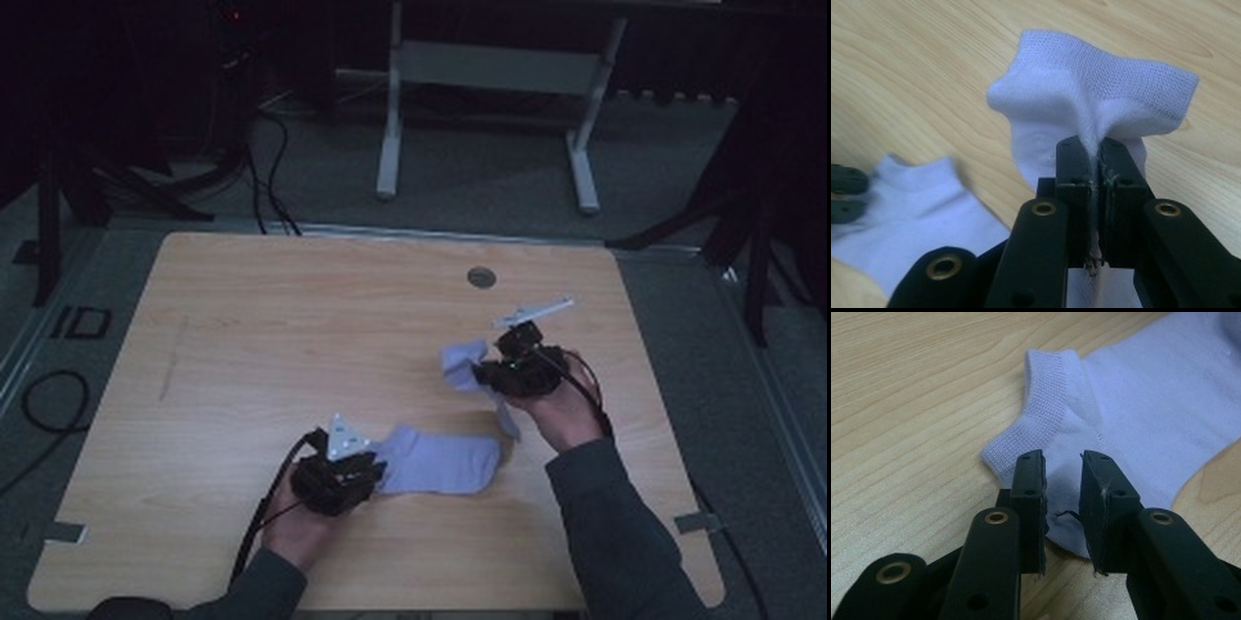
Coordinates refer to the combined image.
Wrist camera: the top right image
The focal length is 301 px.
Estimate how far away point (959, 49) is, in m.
0.257
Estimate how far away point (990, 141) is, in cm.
22.2
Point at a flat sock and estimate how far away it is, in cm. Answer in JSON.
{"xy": [925, 196], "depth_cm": 20.1}
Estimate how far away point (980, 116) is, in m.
0.231
